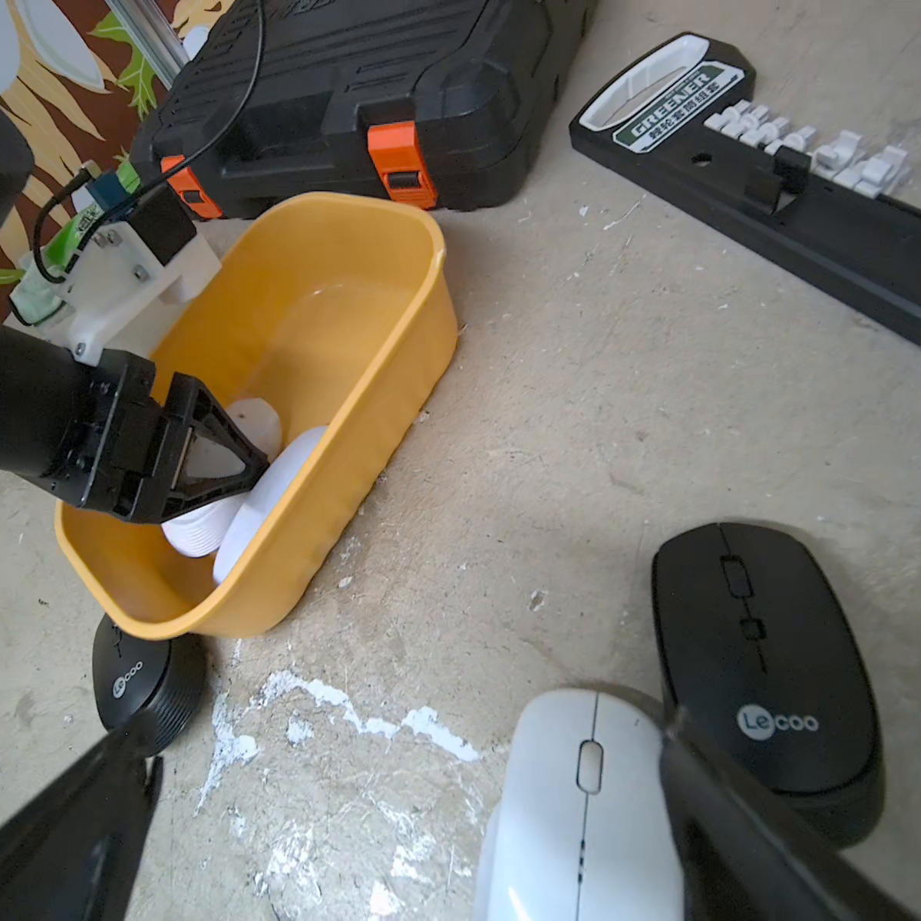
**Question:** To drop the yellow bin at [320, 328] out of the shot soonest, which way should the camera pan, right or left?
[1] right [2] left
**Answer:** [1]

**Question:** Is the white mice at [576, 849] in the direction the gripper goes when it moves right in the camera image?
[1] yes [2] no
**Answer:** [1]

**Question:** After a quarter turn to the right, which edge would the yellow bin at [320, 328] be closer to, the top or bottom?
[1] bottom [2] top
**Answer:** [2]

